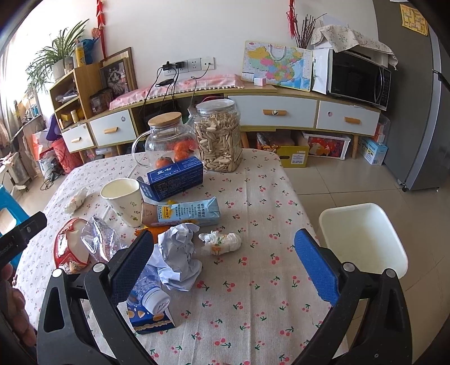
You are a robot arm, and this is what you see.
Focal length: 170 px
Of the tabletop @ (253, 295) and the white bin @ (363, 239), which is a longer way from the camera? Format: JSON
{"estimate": "white bin"}

